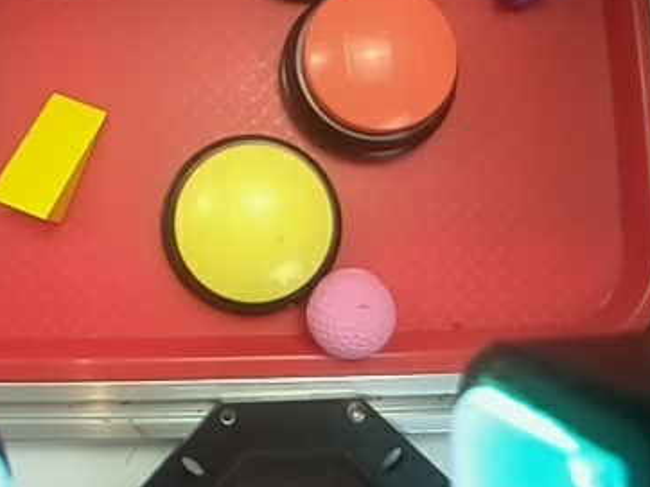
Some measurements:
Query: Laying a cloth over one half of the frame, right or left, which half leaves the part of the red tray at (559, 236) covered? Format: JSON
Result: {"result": "right"}
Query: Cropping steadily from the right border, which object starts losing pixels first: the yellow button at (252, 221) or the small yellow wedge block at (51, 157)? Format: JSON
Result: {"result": "the yellow button"}
